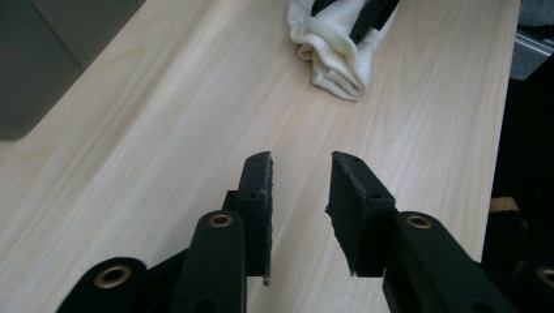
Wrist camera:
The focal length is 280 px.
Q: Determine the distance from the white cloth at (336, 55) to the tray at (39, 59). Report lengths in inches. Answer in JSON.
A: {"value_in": 6.2}
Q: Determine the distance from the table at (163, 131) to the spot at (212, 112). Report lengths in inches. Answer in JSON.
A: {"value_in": 1.2}
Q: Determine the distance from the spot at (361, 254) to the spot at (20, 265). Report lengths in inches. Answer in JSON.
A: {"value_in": 6.1}
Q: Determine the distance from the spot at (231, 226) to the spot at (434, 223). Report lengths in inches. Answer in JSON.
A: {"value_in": 2.0}
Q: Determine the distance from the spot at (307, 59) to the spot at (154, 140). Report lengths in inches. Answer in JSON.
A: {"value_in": 4.4}
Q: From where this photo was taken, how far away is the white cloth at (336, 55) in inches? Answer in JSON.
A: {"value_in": 6.8}
